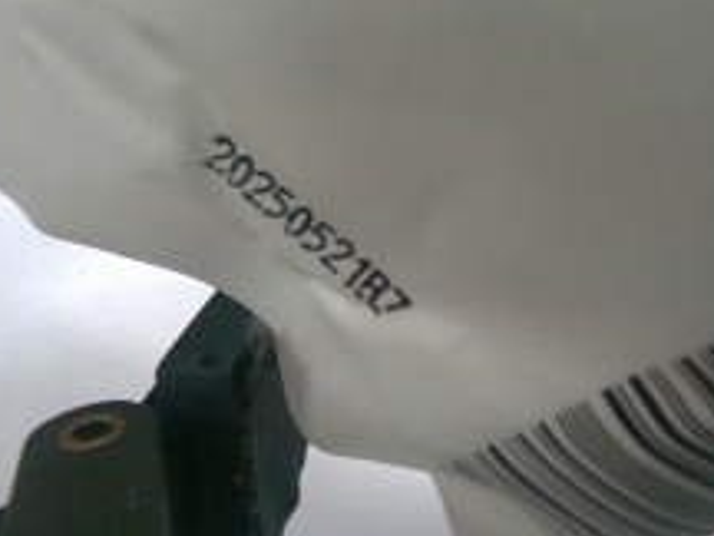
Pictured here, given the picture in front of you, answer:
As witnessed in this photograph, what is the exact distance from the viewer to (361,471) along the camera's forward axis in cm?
15.4

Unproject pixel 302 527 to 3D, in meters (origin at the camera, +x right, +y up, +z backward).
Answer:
(-0.010, -0.052, -0.149)

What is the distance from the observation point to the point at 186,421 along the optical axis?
7.7 centimetres

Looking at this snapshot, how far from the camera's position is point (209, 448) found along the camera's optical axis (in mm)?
77

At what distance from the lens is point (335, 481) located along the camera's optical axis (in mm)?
154

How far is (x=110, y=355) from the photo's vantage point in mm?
209

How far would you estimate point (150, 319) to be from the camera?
21.5 centimetres

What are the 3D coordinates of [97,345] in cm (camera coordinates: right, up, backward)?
(-7.2, -2.2, -21.4)

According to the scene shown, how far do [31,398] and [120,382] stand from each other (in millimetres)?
27

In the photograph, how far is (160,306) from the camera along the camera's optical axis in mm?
218

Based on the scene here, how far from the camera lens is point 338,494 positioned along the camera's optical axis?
152mm

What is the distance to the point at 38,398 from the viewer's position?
0.677ft

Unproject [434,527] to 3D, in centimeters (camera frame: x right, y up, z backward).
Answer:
(1.5, -5.0, -13.9)
